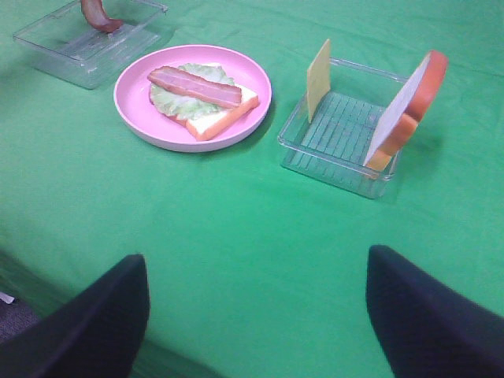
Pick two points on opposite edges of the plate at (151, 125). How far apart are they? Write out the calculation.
True span ≈ 20.0 cm
Opposite edges: (114, 98), (270, 98)
Apparent span = 270 - 114 = 156 px
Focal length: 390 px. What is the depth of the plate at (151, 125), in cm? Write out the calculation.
Depth = focal length × true span / apparent span = 390 × 20.0 / 156 = 50.0 cm
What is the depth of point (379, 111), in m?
0.55
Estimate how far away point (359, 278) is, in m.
0.39
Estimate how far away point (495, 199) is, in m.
0.46
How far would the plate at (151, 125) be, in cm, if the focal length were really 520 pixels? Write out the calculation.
Depth = focal length × true span / apparent span = 520 × 20.0 / 156 = 66.7 cm
